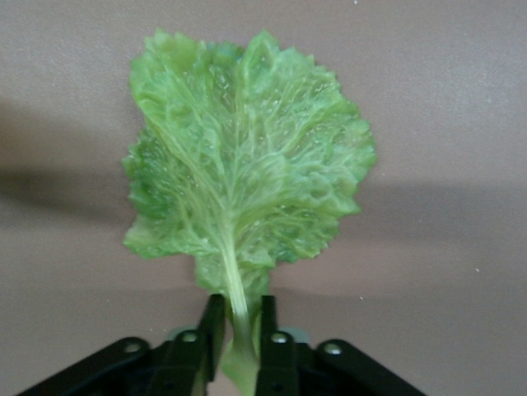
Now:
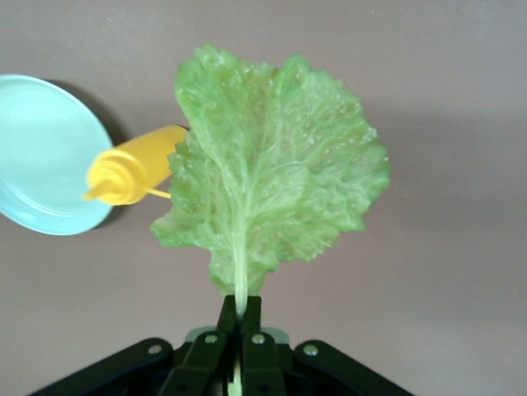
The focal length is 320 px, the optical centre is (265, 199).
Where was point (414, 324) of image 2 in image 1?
out of view
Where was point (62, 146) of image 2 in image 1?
out of view
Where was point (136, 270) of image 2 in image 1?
out of view
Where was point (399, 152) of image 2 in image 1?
[462, 169]
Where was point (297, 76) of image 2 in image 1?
moved
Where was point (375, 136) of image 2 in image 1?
moved
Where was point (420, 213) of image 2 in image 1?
[504, 315]
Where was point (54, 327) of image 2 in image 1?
out of view
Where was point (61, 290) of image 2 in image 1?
out of view
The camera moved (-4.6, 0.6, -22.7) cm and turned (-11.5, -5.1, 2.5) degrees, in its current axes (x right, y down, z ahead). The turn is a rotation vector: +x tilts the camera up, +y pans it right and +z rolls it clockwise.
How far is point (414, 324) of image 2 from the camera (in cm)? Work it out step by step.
Match in image 1: out of view, so can't triangulate
Estimated depth ≈ 45.7 cm
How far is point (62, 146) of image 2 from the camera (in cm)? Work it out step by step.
Match in image 1: out of view, so can't triangulate
Estimated depth ≈ 39.3 cm
